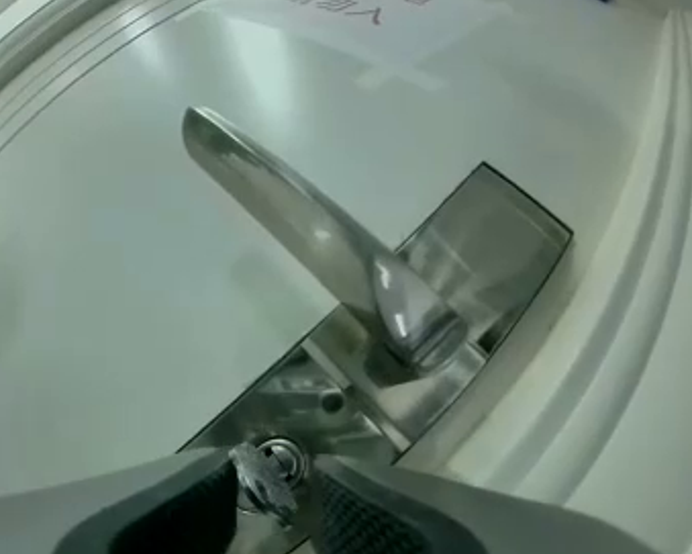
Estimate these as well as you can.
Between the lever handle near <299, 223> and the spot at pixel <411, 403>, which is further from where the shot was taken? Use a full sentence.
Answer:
Between the spot at pixel <411, 403> and the lever handle near <299, 223>, the one lying at greater depth is the spot at pixel <411, 403>.
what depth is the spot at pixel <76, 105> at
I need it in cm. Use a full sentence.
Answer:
The depth of the spot at pixel <76, 105> is 23.9cm.
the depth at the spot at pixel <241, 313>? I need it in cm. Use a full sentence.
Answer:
The z-distance from the camera to the spot at pixel <241, 313> is 15.1cm.
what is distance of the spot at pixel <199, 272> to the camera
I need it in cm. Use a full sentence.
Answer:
The range from the camera to the spot at pixel <199, 272> is 16.0cm.
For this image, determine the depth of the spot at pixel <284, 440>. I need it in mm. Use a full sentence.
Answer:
The z-distance from the camera to the spot at pixel <284, 440> is 120mm.
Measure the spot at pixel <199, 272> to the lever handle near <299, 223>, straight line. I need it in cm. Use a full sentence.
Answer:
Between the spot at pixel <199, 272> and the lever handle near <299, 223>, the distance is 9.5cm.
